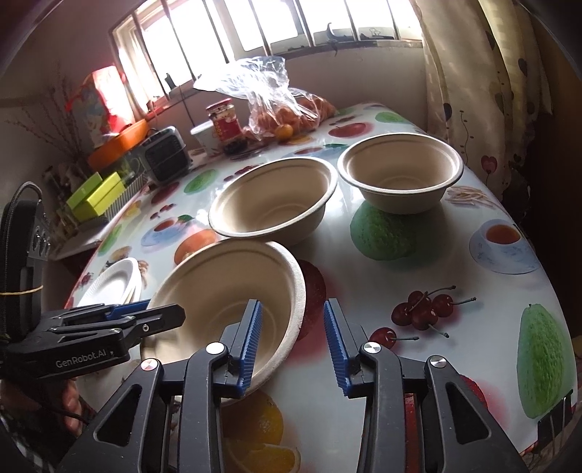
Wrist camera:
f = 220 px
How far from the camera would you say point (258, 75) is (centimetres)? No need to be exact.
roughly 44 centimetres
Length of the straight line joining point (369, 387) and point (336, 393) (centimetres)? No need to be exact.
roughly 7 centimetres
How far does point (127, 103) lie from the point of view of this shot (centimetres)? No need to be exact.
roughly 58 centimetres
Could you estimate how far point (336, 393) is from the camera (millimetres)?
roughly 118 millimetres
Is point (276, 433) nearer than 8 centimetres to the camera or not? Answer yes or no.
no
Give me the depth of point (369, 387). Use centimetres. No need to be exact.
roughly 6 centimetres
